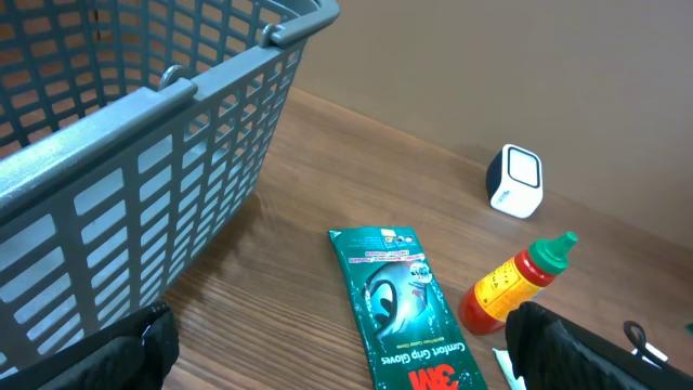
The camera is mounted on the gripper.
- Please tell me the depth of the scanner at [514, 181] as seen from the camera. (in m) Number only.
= 0.661
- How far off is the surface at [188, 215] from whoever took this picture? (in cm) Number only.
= 29.8
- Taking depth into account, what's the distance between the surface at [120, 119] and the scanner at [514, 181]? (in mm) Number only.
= 661
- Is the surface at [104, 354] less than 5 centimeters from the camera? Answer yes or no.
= no
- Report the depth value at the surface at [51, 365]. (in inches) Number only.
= 2.4
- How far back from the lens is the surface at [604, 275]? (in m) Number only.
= 0.648
